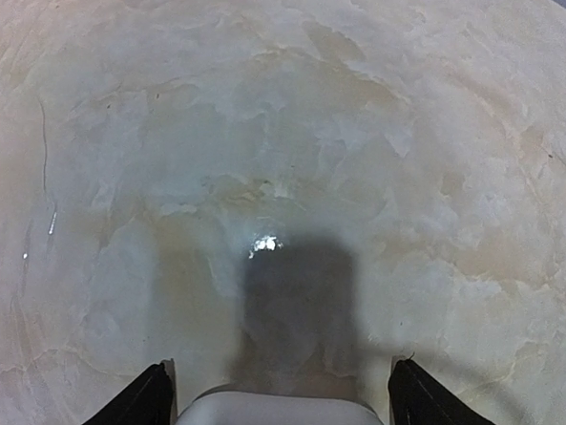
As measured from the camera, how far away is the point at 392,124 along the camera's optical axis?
4.42 inches

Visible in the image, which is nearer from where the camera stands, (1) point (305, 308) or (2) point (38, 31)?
(1) point (305, 308)

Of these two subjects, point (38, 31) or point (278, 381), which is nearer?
point (278, 381)

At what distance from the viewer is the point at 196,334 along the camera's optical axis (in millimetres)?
99

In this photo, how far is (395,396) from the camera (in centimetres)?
8.9

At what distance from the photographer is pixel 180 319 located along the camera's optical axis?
10.0 cm

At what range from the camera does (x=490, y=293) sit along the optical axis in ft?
0.331

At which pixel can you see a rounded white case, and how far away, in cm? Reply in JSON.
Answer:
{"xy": [281, 422], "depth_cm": 7.5}

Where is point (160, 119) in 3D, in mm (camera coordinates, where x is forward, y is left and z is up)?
(113, 46, 35)

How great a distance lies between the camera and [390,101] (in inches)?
4.49

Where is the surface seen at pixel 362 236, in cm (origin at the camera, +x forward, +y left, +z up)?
(10.5, -2.6, -0.8)

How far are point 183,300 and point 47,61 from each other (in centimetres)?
13.5

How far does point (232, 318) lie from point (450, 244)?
0.259 ft

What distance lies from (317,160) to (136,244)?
0.068 m

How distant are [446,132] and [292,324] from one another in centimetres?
9.0

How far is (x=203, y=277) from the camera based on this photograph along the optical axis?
102 millimetres

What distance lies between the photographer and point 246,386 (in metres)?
0.096
